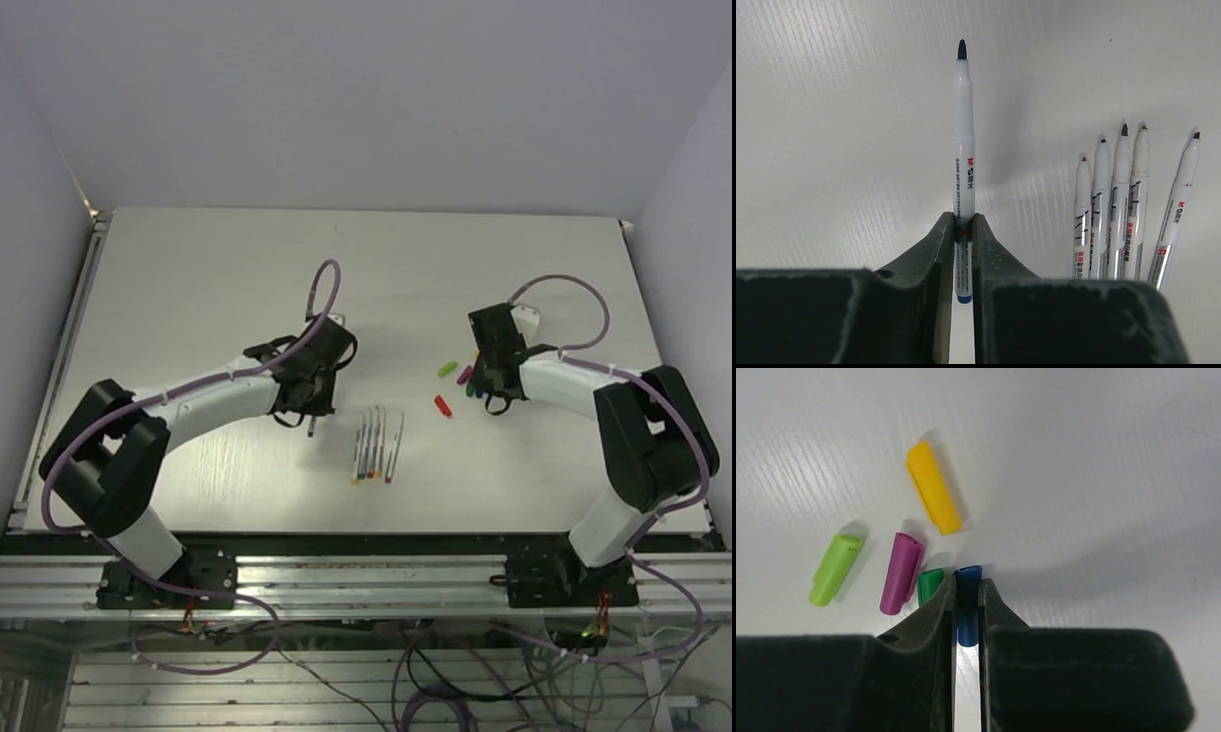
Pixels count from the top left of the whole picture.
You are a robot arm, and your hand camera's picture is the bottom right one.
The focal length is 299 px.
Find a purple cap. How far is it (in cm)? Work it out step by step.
Location: (900, 573)
Edge pixels: (887, 572), (915, 578)
Apparent span = √((915 − 887)² + (578 − 572)²) = 29 px
Real span ≈ 1.4 cm
Depth = focal length × real span ÷ apparent span = 299 × 1.4 ÷ 29 = 14.4 cm
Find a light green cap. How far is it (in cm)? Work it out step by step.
Location: (835, 569)
Edge pixels: (820, 562), (845, 575)
Apparent span = √((845 − 820)² + (575 − 562)²) = 28 px
Real span ≈ 1.4 cm
Depth = focal length × real span ÷ apparent span = 299 × 1.4 ÷ 28 = 14.9 cm
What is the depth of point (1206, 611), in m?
0.14
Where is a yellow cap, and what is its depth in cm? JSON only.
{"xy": [933, 488], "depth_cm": 13.3}
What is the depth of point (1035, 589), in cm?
14.9
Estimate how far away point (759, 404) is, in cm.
13.8
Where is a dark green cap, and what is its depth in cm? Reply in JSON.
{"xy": [929, 586], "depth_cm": 14.4}
